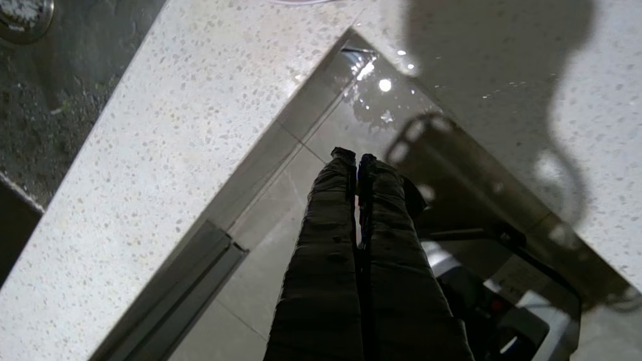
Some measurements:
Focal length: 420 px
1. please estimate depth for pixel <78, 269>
Approximately 33.7 cm.
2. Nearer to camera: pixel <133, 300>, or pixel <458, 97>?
Should be pixel <458, 97>.
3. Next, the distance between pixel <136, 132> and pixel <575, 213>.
Straight line: 29.3 cm.
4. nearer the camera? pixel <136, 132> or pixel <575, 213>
Pixel <575, 213> sits closer.
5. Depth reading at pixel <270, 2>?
Approximately 25.6 cm.
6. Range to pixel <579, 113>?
About 23.9 cm.
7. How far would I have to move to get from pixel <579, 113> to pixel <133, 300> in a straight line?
Best guess: 34.1 cm.
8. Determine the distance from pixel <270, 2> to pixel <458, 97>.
~12.6 cm
